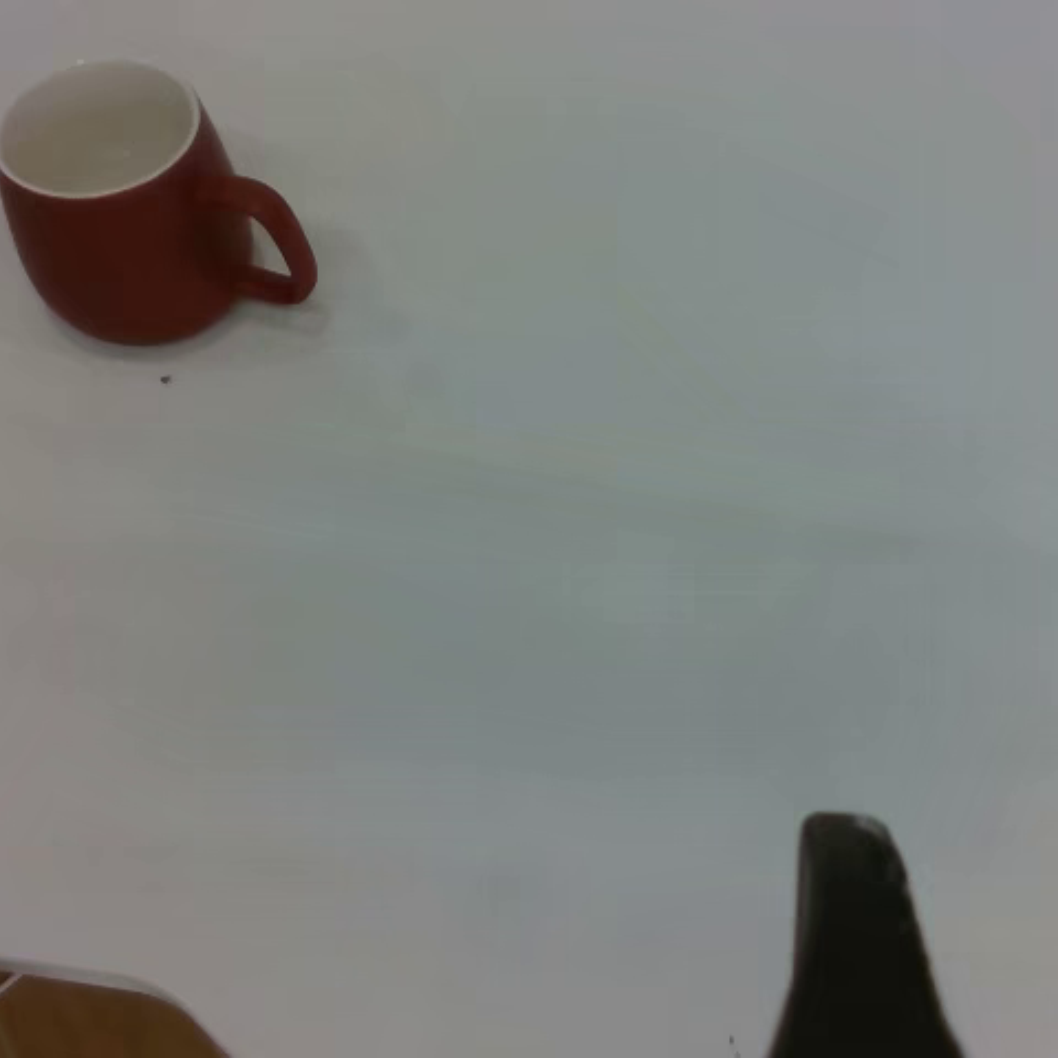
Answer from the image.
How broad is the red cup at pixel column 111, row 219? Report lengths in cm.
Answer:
9.0 centimeters
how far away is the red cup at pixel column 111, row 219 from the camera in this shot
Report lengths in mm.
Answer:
514 millimeters
